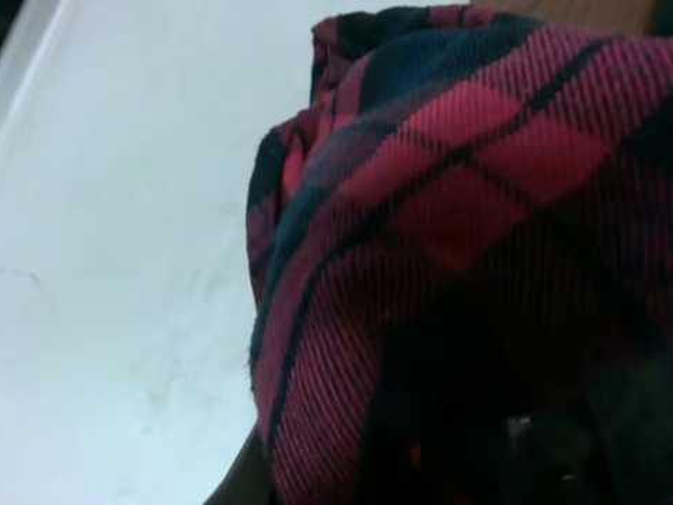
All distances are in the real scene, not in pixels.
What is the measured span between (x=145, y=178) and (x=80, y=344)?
6.29 inches

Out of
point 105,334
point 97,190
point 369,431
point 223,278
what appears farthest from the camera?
point 223,278

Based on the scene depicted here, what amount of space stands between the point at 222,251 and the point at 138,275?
0.083m

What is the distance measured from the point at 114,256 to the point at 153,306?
2.43 inches

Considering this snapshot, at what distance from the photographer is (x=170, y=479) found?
477mm

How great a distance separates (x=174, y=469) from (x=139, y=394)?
0.104m

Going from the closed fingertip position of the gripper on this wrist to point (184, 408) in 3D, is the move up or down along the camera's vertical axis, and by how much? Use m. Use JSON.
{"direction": "down", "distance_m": 0.130}

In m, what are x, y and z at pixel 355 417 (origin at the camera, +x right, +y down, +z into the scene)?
(0.003, 0.023, 0.064)

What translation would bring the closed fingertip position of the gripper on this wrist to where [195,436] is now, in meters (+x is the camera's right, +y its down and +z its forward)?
(-0.147, 0.166, 0.388)

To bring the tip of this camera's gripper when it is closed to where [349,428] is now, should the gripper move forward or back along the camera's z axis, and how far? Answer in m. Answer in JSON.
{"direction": "back", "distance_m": 0.031}

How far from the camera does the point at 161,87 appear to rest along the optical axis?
387mm

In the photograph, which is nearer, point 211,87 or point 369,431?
point 369,431

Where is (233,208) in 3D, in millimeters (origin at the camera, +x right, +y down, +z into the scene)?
(-103, -44, 450)

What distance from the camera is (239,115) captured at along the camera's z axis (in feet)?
1.418

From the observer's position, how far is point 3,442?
377 mm

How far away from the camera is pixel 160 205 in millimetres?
408

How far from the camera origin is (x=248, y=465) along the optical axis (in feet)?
0.216

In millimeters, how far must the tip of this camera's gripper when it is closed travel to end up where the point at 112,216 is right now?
354

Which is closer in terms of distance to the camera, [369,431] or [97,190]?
[369,431]

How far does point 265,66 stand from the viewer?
17.20 inches

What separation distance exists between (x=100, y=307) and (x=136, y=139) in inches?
6.04

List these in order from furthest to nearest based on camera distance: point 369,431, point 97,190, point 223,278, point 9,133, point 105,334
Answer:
point 223,278 → point 105,334 → point 97,190 → point 9,133 → point 369,431

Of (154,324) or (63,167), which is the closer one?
(63,167)

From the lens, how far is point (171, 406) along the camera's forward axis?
0.458 metres

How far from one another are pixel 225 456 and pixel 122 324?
0.675ft

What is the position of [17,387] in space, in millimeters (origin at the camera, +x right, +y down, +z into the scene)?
(-275, 117, 373)

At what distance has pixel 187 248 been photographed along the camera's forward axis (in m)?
0.431
